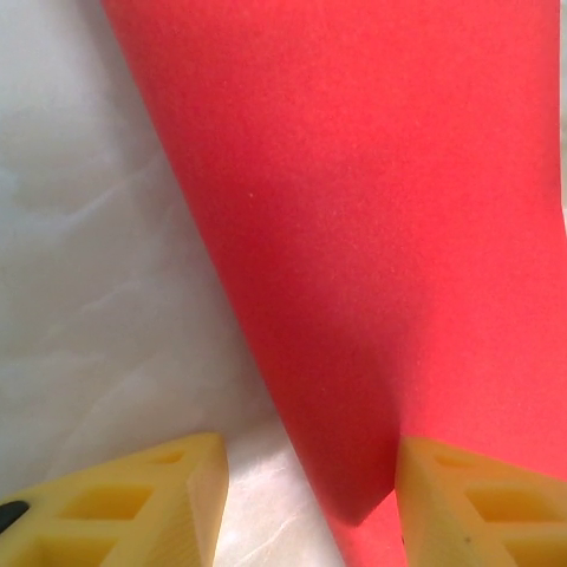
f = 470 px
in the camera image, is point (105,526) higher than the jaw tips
No.
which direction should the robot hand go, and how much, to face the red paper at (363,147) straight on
That's 1.0 cm to the right and 5.7 cm up.
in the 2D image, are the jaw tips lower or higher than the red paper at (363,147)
The jaw tips are lower in the 2D image.
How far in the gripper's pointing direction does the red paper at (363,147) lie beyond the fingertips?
2.4 cm in the pointing direction.
